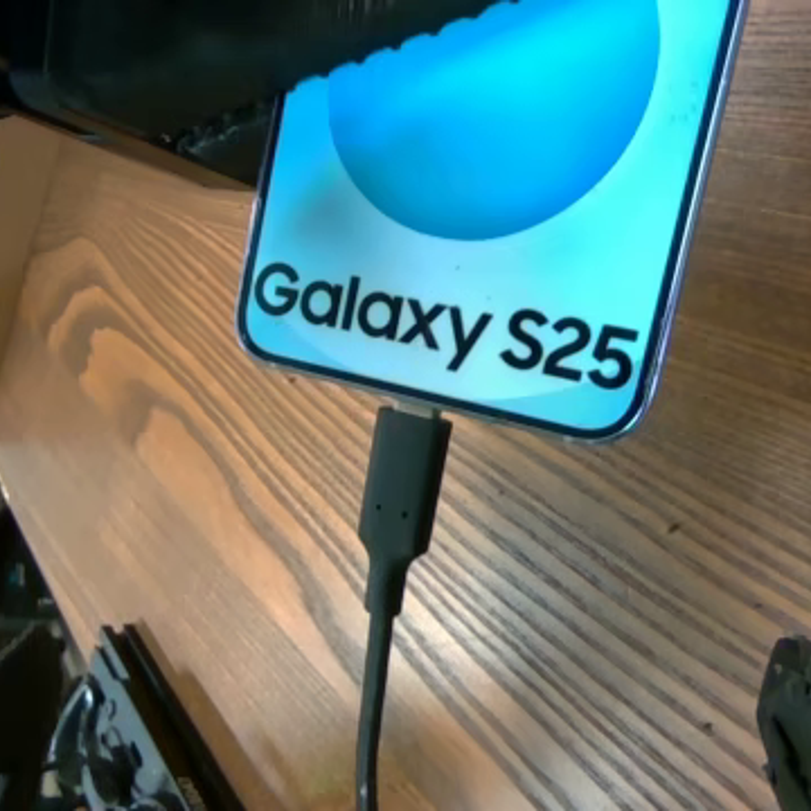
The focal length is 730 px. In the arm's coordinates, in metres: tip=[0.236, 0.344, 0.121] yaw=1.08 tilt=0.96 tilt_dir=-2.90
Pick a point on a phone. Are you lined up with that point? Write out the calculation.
Phone: pixel (480, 183)
Spot straight below the gripper: (768, 622)
Error right in the image ≈ 0.007 m, after correcting for the viewing angle (in raw pixels, the point is left of the landing spot)
Error up in the image ≈ 0.070 m
Image right, in the arm's axes = (cos(yaw), sin(yaw)) = (cos(1.08), sin(1.08)) = (0.471, 0.882)
Image up, in the arm's axes = (-sin(yaw), cos(yaw)) = (-0.882, 0.471)
Move = error right × image right + error up × image up = 0.007 × (0.471, 0.882) + 0.070 × (-0.882, 0.471) = (-0.058, 0.039) m
Target = tip + move = (0.236, 0.344) + (-0.058, 0.039) = (0.178, 0.383) m
Length of the move = √((-0.058)² + 0.039²) = 0.070 m
Lined up (within 0.02 m)? 0.070 ≥ 0.02, so no
